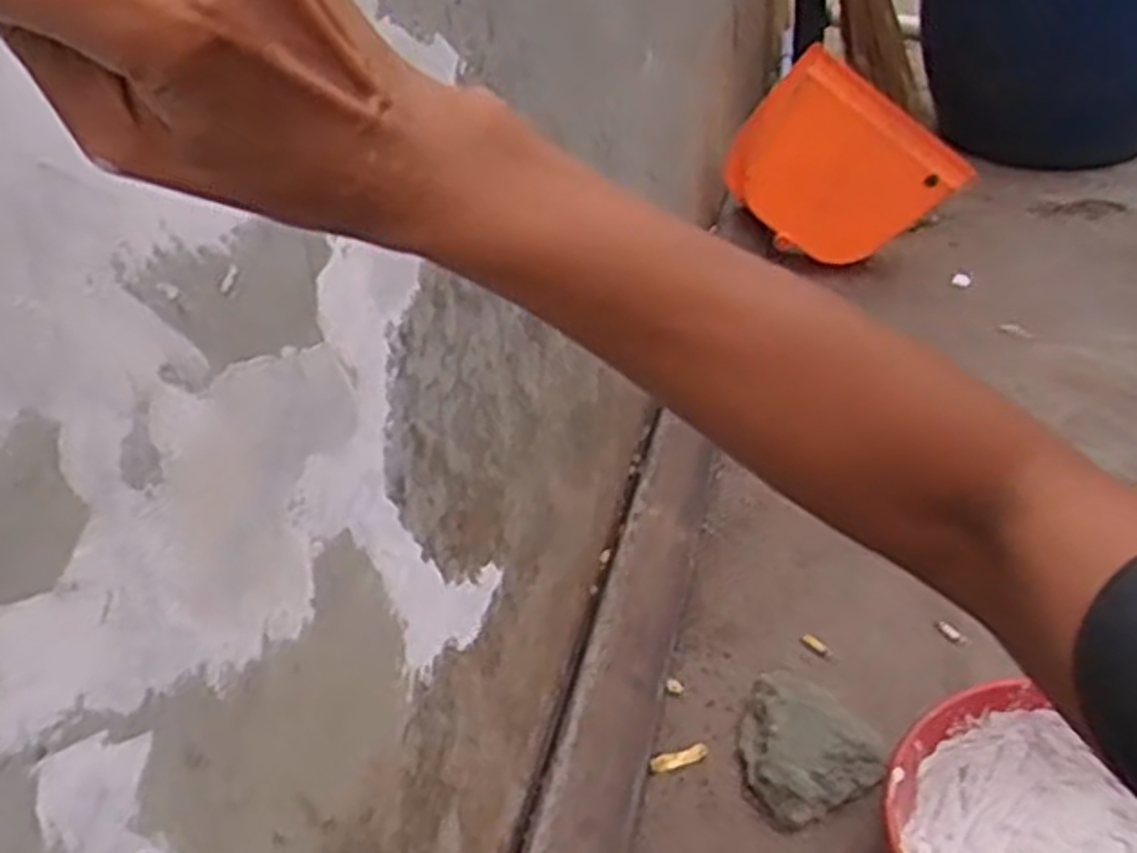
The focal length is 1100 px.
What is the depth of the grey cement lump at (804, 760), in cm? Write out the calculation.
Opposite edges: (755, 680), (868, 792)
Physical size ≈ 14.2 cm
Apparent size = √((868 - 755)² + (792 - 680)²) = 159 px
Distance = focal length · physical size / apparent size = 1100 · 14.2 / 159 = 98.2 cm
